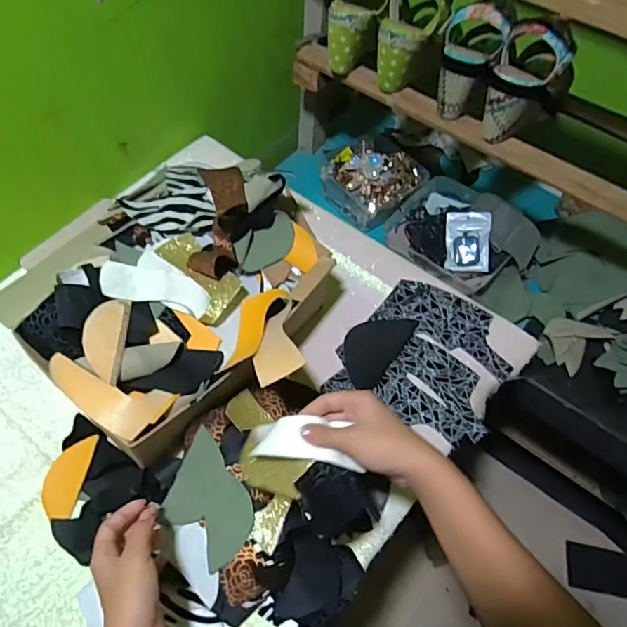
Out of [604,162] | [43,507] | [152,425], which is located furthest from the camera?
[604,162]

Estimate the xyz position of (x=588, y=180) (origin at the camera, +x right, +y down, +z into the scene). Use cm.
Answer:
(35.6, -17.1, 68.5)

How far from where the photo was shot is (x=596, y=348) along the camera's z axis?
82.1cm

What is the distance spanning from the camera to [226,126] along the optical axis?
86.9 cm

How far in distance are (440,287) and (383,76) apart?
0.309 meters

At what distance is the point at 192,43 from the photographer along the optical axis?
0.725m

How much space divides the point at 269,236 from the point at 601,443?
59.5 centimetres

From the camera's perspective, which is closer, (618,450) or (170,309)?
(170,309)

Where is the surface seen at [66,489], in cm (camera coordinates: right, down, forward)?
(-27.6, 19.6, 53.7)

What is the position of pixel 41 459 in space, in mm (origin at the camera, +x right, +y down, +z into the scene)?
(-314, 168, 556)

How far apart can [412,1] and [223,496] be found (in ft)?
2.551

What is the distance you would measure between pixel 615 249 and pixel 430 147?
40.8 centimetres

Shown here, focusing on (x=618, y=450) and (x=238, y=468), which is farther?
(x=618, y=450)

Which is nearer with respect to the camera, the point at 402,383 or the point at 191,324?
the point at 191,324

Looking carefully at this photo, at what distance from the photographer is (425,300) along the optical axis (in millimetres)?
691

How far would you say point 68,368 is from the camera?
483mm

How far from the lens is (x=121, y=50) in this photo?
2.117ft

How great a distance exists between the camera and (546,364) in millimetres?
807

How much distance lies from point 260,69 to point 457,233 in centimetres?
42.2

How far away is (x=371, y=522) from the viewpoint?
0.555 meters

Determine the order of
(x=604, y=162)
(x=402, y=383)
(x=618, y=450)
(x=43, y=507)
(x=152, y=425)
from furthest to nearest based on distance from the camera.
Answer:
(x=604, y=162), (x=618, y=450), (x=402, y=383), (x=43, y=507), (x=152, y=425)

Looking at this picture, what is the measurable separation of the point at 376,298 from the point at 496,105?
0.284 meters

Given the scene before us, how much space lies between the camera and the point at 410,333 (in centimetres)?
67.1
